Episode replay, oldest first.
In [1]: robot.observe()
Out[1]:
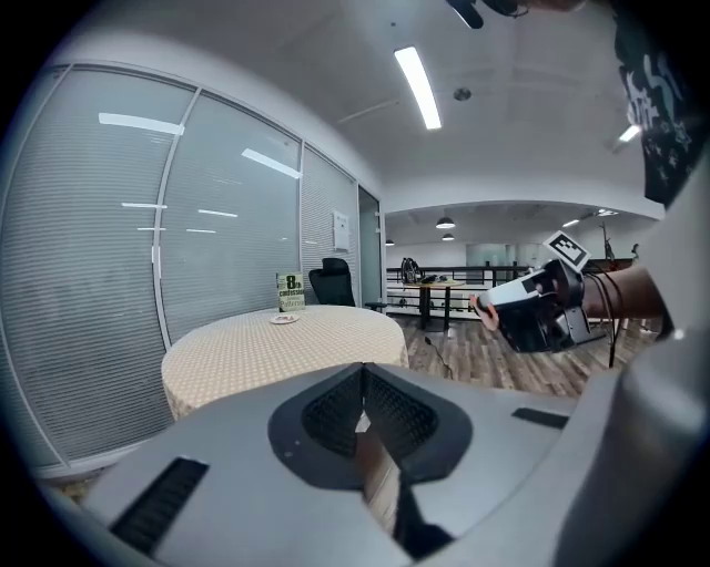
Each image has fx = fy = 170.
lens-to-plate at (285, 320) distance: 0.8 meters.
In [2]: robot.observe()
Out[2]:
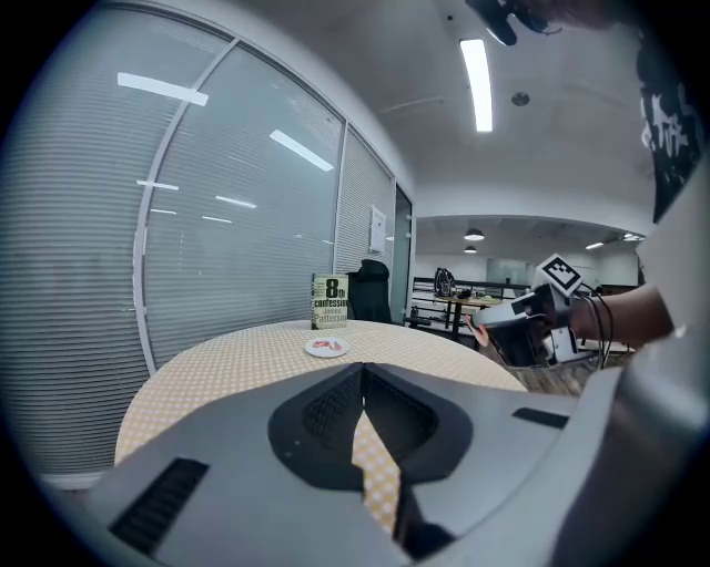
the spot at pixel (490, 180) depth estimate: 2.1 meters.
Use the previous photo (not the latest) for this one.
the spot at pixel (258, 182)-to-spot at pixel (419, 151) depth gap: 1.6 meters.
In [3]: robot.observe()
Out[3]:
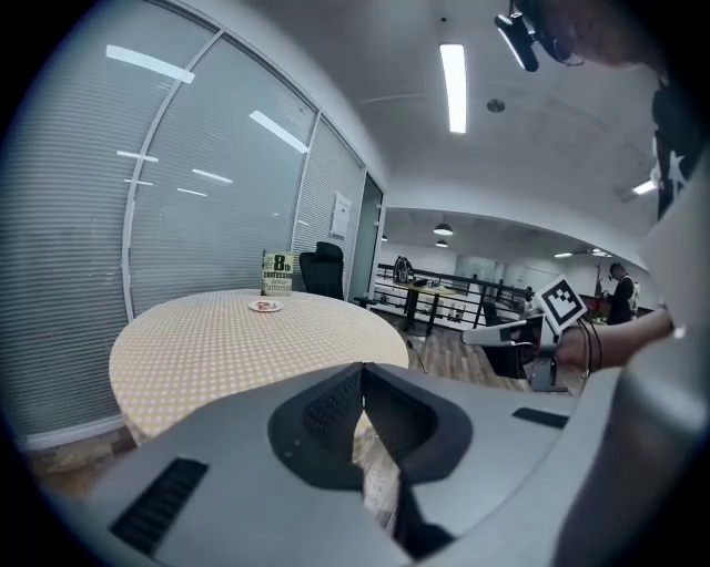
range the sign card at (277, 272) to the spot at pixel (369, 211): 2.3 meters.
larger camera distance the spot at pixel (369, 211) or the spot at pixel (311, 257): The spot at pixel (369, 211).
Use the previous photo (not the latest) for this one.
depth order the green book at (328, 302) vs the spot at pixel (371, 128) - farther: The spot at pixel (371, 128).
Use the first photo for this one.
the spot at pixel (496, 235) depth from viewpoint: 3.1 meters.
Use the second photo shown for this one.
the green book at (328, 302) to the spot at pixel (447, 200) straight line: 3.0 meters.
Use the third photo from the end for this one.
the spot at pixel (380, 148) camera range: 3.0 meters.
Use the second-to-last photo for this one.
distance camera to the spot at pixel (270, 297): 0.8 meters.
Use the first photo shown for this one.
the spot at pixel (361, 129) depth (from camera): 2.3 meters.
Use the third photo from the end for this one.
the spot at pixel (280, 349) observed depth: 0.5 meters.
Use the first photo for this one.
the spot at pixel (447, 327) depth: 2.4 meters.
